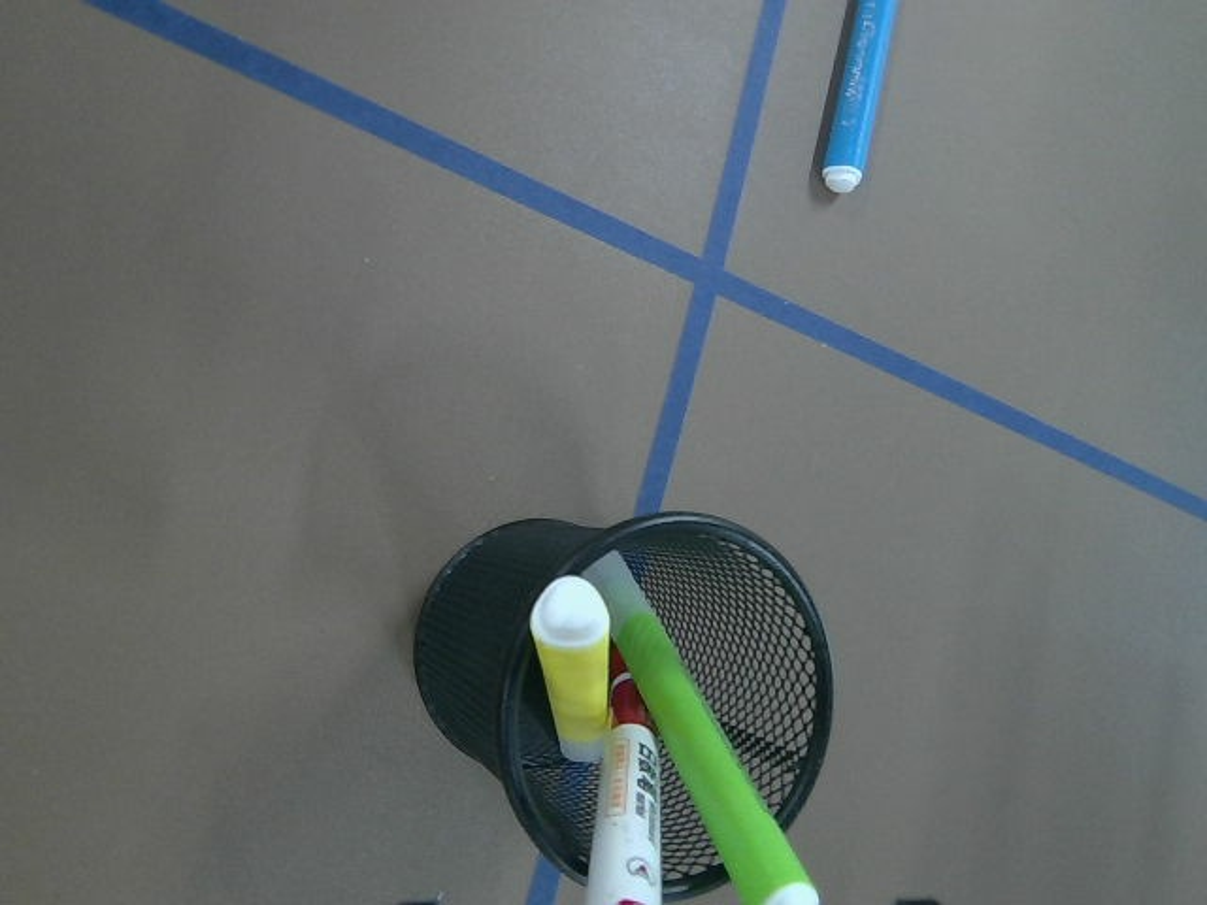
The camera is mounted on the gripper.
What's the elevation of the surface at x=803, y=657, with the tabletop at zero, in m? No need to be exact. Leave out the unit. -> 0.09
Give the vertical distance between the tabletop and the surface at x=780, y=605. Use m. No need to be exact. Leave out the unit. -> 0.09
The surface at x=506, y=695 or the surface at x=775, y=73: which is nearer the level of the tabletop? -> surface at x=775, y=73
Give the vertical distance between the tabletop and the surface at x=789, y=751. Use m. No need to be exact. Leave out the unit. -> 0.09
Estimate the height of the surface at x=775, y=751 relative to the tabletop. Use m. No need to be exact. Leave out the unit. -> 0.08
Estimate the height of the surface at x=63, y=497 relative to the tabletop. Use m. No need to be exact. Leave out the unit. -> 0.00
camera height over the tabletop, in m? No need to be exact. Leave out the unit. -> 0.28
